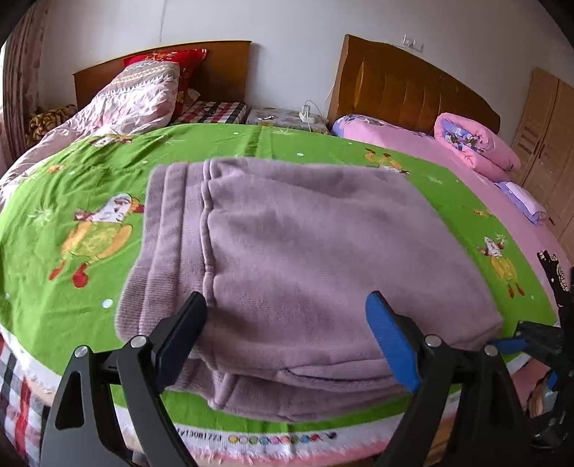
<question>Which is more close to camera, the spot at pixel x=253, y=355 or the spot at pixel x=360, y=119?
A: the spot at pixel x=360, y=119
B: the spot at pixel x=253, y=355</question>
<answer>B</answer>
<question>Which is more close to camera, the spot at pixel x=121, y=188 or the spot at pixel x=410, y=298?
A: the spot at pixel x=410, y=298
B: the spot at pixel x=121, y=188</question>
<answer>A</answer>
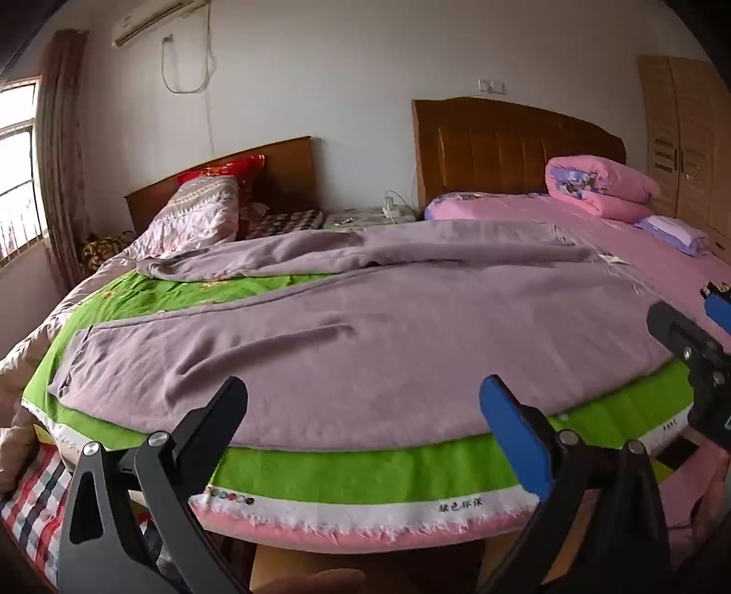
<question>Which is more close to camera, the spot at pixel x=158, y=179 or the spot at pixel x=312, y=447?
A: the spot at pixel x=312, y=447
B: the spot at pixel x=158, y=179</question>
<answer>A</answer>
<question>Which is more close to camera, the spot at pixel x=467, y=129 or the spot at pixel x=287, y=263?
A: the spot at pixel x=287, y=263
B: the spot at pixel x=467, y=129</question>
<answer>A</answer>
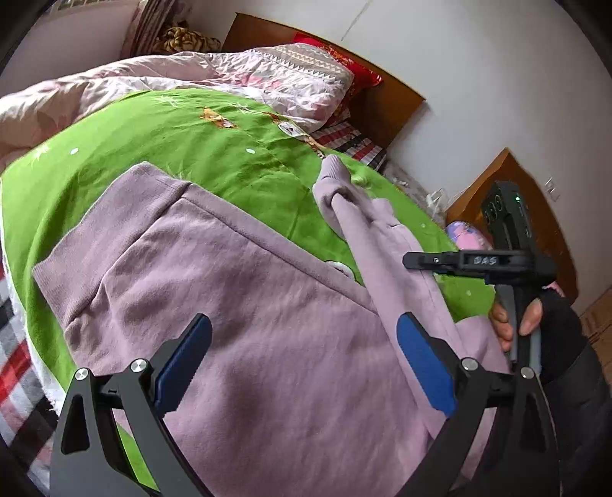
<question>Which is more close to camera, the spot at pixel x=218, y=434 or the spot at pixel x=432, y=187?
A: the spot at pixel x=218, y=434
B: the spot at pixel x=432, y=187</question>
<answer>A</answer>
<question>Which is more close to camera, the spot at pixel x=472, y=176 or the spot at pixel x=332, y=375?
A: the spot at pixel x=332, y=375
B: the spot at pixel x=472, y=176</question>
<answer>A</answer>
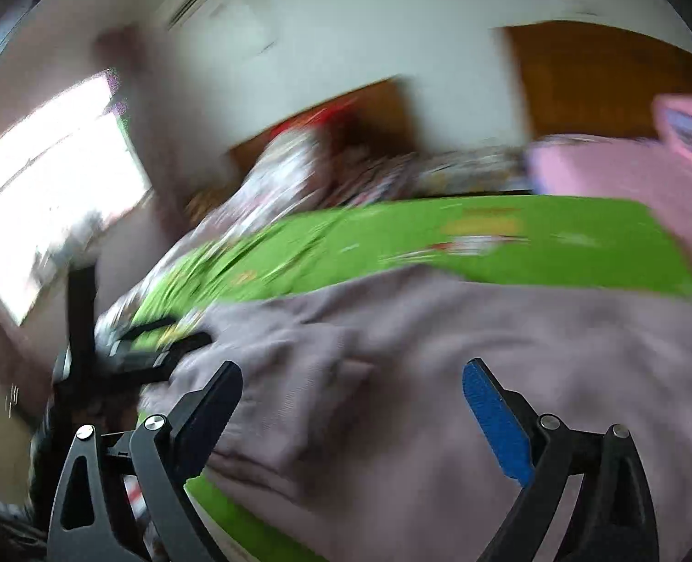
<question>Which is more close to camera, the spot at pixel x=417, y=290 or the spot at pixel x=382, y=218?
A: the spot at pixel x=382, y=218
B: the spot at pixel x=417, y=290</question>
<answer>B</answer>
